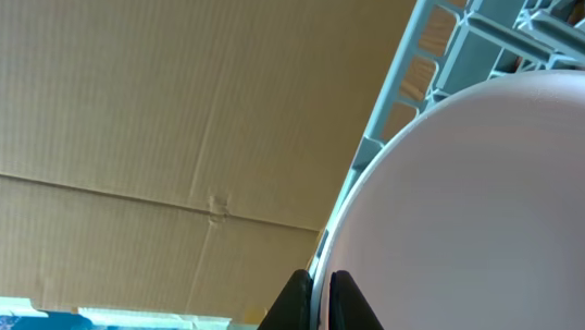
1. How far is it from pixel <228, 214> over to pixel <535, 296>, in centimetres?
46 cm
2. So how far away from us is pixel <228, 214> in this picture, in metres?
0.54 m
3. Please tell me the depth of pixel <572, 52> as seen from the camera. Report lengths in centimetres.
19 cm
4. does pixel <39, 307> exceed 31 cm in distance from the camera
yes
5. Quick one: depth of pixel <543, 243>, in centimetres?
11 cm
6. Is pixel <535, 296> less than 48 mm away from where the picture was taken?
no
